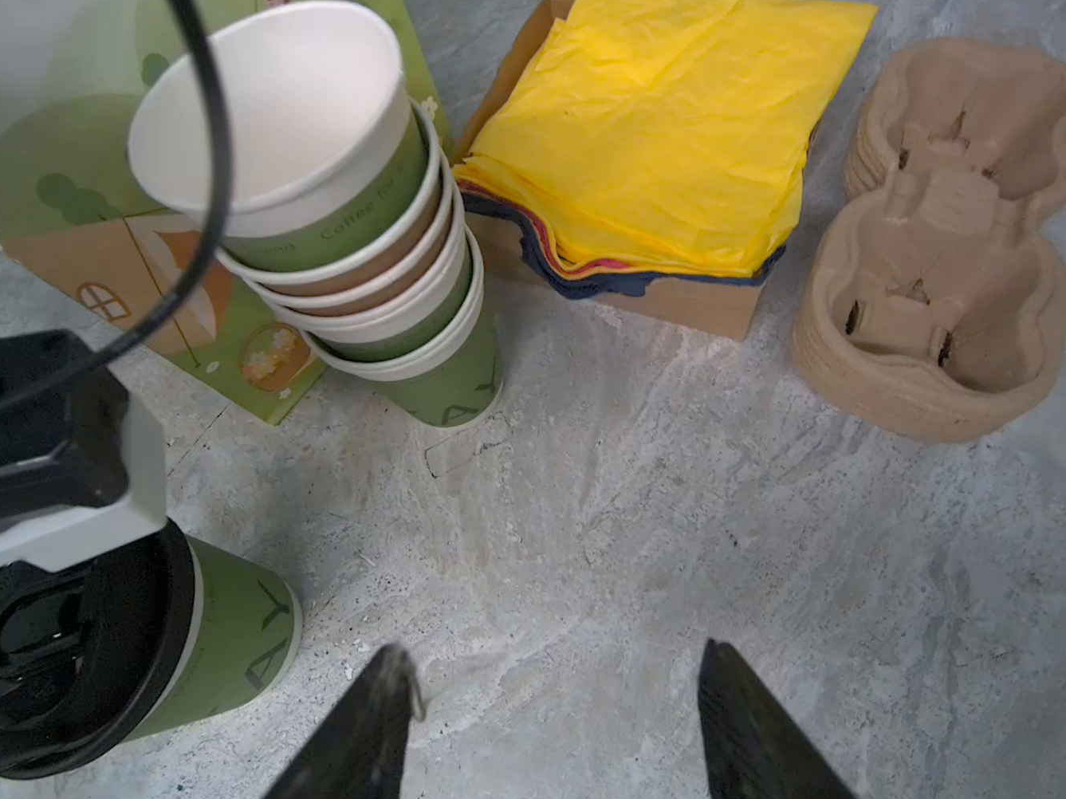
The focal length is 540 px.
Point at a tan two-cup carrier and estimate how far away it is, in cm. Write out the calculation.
Position in the image: (942, 242)
Edge pixels: (898, 433), (1022, 48)
Apparent size = √((1022 − 898)² + (433 − 48)²) = 404 px
Real size ≈ 22.1 cm
Distance from the camera = focal length × real size / apparent size = 540 × 22.1 / 404 = 29.5 cm
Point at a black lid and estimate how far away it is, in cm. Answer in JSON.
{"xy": [136, 635], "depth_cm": 19.6}
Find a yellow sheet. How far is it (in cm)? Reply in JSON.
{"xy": [659, 135], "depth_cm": 35.6}
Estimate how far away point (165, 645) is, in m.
0.198
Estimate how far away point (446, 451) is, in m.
0.333
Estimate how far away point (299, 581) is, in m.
0.312
